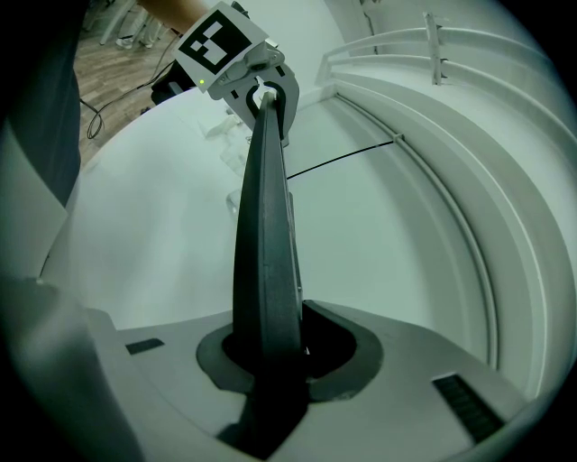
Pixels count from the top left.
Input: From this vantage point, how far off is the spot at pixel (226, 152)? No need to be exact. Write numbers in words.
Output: five hundred eighty-five millimetres
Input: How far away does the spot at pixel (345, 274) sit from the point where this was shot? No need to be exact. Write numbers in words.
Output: five hundred forty-seven millimetres
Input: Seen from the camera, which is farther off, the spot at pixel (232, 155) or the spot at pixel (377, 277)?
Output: the spot at pixel (232, 155)
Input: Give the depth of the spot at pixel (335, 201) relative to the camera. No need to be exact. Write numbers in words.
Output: seven hundred thirty-four millimetres
